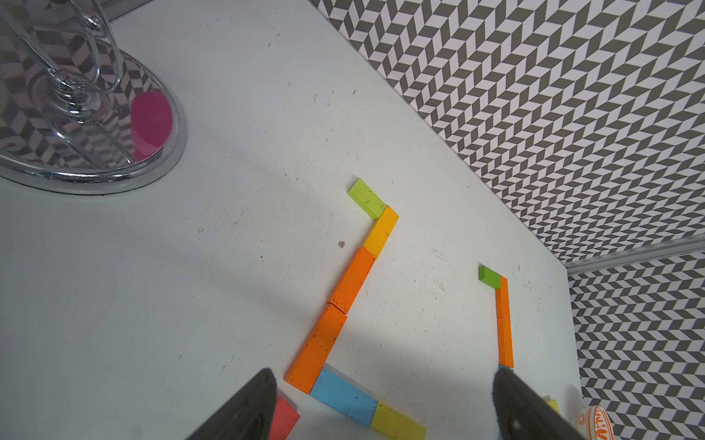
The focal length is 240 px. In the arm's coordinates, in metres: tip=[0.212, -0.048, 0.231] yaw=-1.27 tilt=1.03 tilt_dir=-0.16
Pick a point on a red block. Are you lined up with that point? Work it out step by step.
Red block: pixel (285, 419)
Going straight down, the gripper lands at: (249, 358)
Gap right in the image ≈ 0.040 m
Gap up in the image ≈ -0.051 m
Image right, in the arm's axes = (cos(yaw), sin(yaw)) = (cos(-1.27), sin(-1.27)) = (0.296, -0.955)
Image up, in the arm's axes = (-sin(yaw), cos(yaw)) = (0.955, 0.296)
Move = gap right × image right + gap up × image up = 0.040 × (0.296, -0.955) + (-0.051) × (0.955, 0.296) = (-0.037, -0.053) m
Goal = tip + move = (0.212, -0.048) + (-0.037, -0.053) = (0.175, -0.101) m
Distance to move = √((-0.037)² + (-0.053)²) = 0.065 m
Lined up (within 0.02 m)? 0.065 ≥ 0.02, so no
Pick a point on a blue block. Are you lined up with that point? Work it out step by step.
Blue block: pixel (331, 391)
Going straight down, the gripper lands at: (249, 358)
Gap right in the image ≈ 0.091 m
Gap up in the image ≈ -0.033 m
Image right, in the arm's axes = (cos(yaw), sin(yaw)) = (cos(-1.27), sin(-1.27)) = (0.296, -0.955)
Image up, in the arm's axes = (-sin(yaw), cos(yaw)) = (0.955, 0.296)
Move = gap right × image right + gap up × image up = 0.091 × (0.296, -0.955) + (-0.033) × (0.955, 0.296) = (-0.005, -0.097) m
Goal = tip + move = (0.212, -0.048) + (-0.005, -0.097) = (0.207, -0.145) m
Distance to move = √((-0.005)² + (-0.097)²) = 0.097 m
Lined up (within 0.02 m)? 0.097 ≥ 0.02, so no
